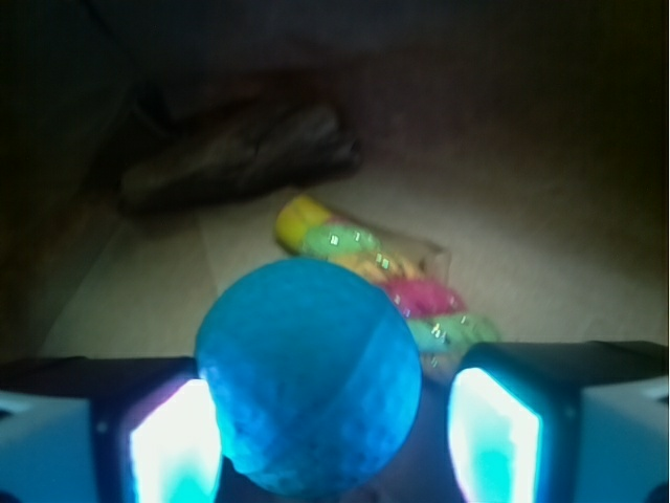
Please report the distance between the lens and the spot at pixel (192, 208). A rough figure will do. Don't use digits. Nine centimetres.
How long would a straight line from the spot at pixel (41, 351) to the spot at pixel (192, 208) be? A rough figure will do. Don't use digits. Six centimetres.
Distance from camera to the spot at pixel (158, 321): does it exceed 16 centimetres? No.
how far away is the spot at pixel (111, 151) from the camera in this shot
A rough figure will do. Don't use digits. Eight centimetres.
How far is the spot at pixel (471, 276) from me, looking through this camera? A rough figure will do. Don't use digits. Nine centimetres.
